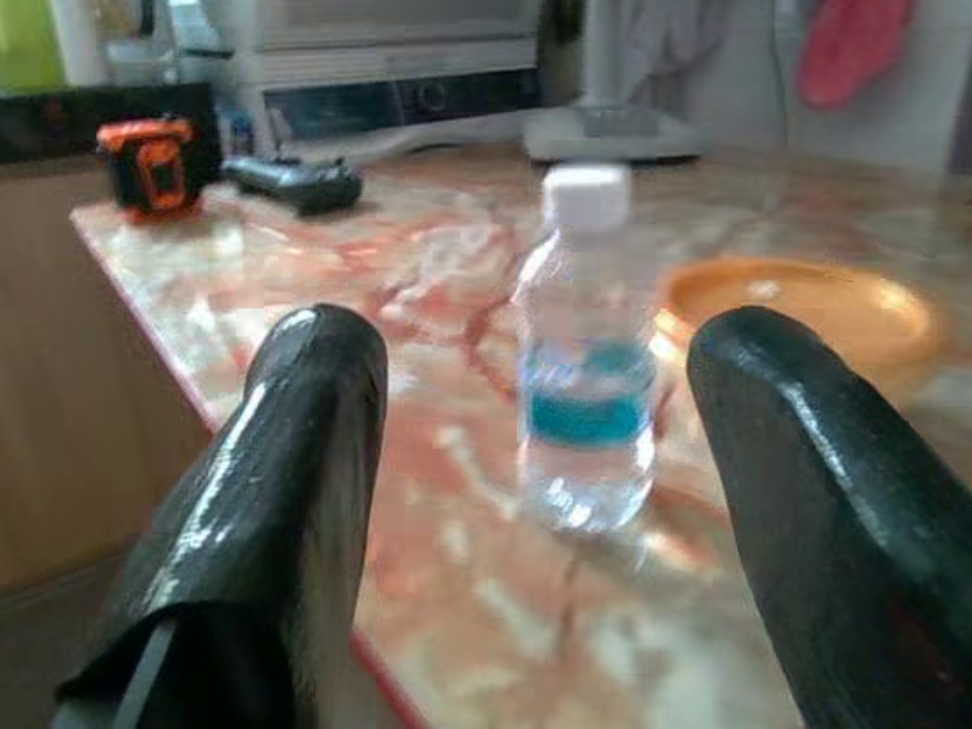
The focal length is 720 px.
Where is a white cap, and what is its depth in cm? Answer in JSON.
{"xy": [587, 193], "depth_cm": 24.0}
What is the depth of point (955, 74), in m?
0.937
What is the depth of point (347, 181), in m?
0.753
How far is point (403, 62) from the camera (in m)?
1.183
